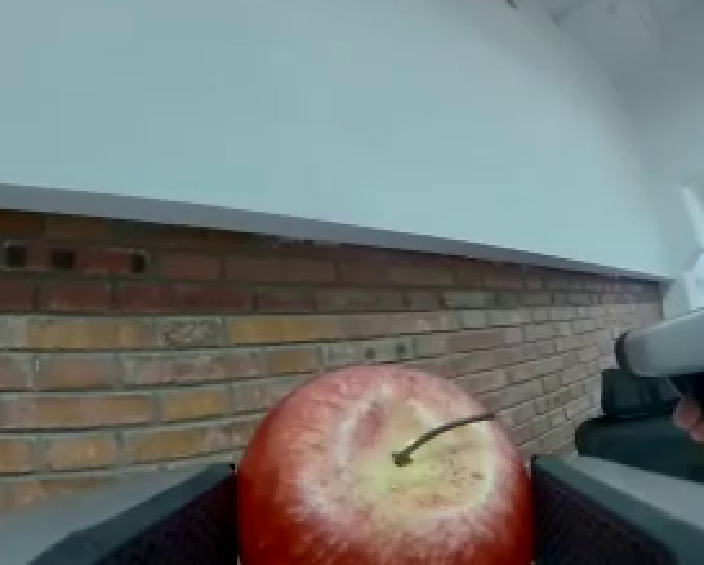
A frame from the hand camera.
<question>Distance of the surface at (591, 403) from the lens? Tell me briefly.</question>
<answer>That's 50.1 in.</answer>
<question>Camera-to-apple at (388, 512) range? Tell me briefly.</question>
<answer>Approximately 2.5 in.</answer>
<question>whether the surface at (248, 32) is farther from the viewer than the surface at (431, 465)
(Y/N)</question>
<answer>Y</answer>
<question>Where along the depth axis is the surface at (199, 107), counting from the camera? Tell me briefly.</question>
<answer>22.4 in or so.</answer>
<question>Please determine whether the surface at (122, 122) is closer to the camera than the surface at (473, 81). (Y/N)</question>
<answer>Y</answer>
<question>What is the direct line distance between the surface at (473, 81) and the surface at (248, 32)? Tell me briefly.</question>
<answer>approx 28.7 in</answer>
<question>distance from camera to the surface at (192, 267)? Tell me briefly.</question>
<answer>Depth: 25.4 in.</answer>
